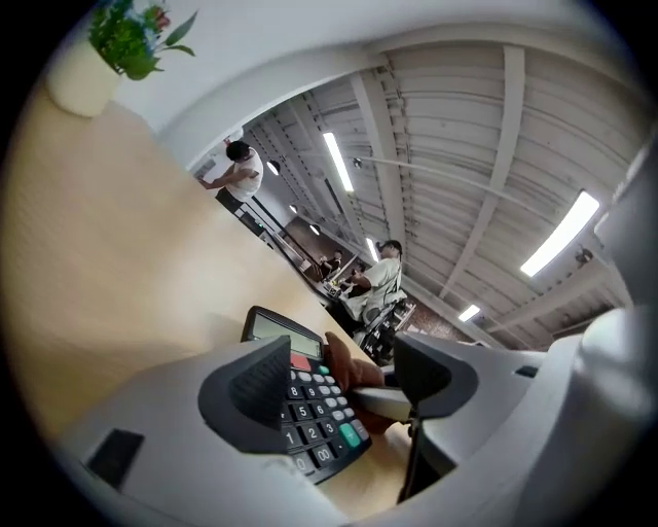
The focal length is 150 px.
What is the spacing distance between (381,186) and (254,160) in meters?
2.152

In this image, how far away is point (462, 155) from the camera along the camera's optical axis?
1439mm

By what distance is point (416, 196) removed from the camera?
102.86 inches

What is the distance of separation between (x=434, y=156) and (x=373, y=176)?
138.4 cm

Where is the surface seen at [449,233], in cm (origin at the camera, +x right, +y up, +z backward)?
(207.6, 48.5, -260.2)

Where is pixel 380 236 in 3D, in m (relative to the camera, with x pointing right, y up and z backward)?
(1.208, 0.677, -4.607)

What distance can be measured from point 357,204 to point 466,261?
3.062 m

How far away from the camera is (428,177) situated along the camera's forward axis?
213.5 cm

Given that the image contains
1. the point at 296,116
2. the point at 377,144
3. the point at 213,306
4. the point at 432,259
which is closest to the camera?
the point at 213,306

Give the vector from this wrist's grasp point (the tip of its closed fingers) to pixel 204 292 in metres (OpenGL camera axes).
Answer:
(-0.161, 0.015, -0.028)

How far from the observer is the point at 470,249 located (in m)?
2.137

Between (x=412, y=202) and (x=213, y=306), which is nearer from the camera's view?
(x=213, y=306)

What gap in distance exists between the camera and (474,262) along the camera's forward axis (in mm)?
2501

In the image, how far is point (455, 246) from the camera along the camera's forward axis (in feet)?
8.809

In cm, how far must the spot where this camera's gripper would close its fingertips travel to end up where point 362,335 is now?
122.5

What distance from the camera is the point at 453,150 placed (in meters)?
1.475

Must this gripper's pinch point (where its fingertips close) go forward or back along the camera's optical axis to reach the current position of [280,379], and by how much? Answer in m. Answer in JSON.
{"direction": "back", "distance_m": 0.044}

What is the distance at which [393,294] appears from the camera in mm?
1214

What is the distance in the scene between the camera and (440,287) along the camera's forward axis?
3917 millimetres

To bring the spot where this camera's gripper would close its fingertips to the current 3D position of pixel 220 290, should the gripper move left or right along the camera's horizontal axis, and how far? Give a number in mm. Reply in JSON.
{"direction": "left", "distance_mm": 164}

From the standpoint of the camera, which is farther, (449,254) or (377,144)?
(449,254)

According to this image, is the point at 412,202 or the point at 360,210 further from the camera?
the point at 360,210

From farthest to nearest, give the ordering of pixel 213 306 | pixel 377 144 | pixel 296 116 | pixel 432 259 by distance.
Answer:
pixel 432 259, pixel 296 116, pixel 377 144, pixel 213 306

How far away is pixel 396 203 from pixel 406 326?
342.1 centimetres

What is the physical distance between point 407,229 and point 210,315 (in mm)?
3905

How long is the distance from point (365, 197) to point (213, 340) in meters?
4.037

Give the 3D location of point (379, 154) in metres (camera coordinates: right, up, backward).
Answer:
(0.585, 1.573, -2.065)
